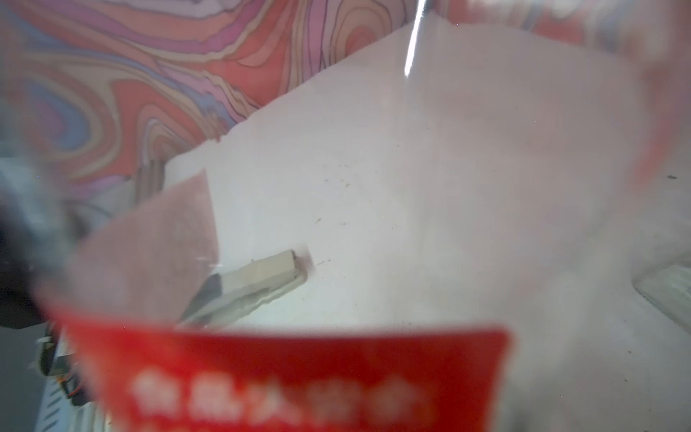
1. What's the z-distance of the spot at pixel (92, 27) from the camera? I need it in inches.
About 14.8 in.
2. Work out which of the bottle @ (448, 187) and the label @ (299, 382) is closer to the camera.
The label.
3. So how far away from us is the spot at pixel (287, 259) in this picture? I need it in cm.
About 25.9 cm.
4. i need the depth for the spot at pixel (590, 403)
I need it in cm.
About 17.4 cm.
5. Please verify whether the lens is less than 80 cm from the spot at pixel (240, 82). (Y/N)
Y.
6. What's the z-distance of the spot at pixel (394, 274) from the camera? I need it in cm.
About 25.8 cm.
